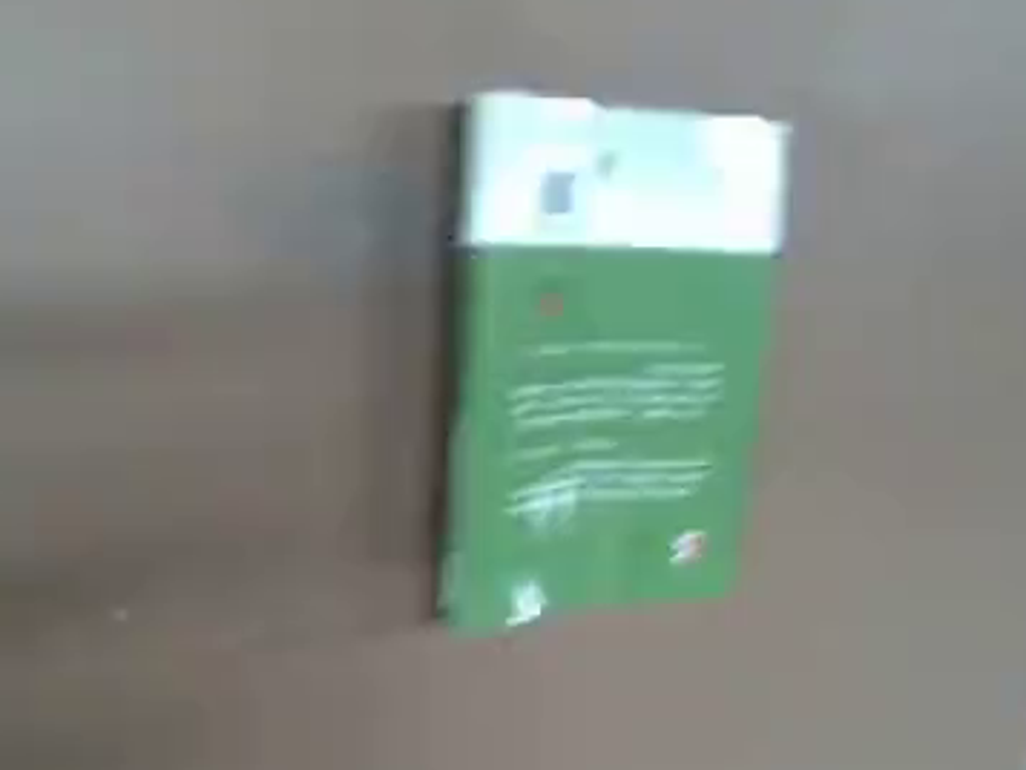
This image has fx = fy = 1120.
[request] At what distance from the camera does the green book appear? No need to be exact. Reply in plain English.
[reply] Approximately 531 millimeters.
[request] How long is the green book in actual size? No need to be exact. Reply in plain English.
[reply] About 240 millimeters, I think.
